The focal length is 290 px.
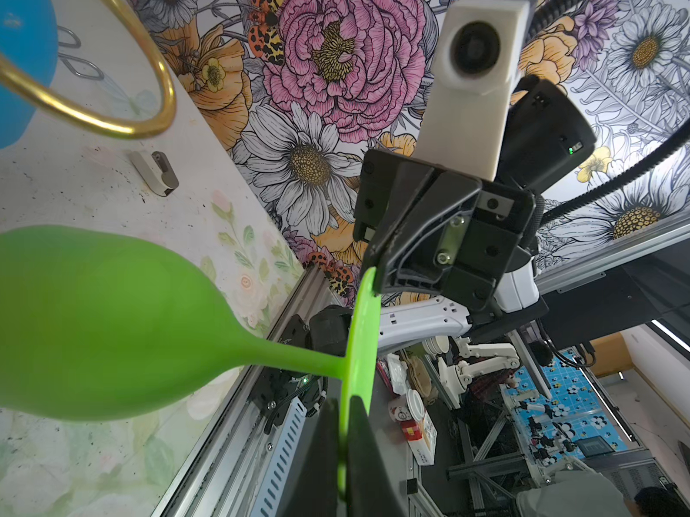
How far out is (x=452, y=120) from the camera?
0.533 feet

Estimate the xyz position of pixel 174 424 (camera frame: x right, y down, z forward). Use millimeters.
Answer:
(-194, 175, 337)

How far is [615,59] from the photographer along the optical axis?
21.16 inches

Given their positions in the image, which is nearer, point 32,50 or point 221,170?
point 32,50

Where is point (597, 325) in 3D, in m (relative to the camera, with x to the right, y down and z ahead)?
(0.639, 0.156, 0.752)

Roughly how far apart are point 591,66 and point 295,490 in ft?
2.564

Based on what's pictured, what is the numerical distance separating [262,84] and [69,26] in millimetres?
325

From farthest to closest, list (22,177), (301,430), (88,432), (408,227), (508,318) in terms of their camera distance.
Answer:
(301,430)
(508,318)
(22,177)
(88,432)
(408,227)

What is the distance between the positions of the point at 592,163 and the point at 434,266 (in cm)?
66.7

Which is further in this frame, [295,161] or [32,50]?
[295,161]

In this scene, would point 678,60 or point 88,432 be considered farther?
point 678,60

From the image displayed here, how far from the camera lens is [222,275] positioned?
0.492m

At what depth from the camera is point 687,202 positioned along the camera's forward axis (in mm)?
609

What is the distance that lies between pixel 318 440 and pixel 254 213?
24.24 inches

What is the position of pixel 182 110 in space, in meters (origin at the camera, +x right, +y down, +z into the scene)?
(-0.326, -0.279, 0.578)

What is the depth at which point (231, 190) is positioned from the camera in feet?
1.993

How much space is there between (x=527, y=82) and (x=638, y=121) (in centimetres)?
57.7

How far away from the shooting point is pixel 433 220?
13.6 cm

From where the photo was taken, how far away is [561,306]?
800 millimetres

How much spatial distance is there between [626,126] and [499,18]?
2.241 ft

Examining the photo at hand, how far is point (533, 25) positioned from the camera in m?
0.153

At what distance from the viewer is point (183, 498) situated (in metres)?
0.319

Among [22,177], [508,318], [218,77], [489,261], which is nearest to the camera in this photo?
[489,261]
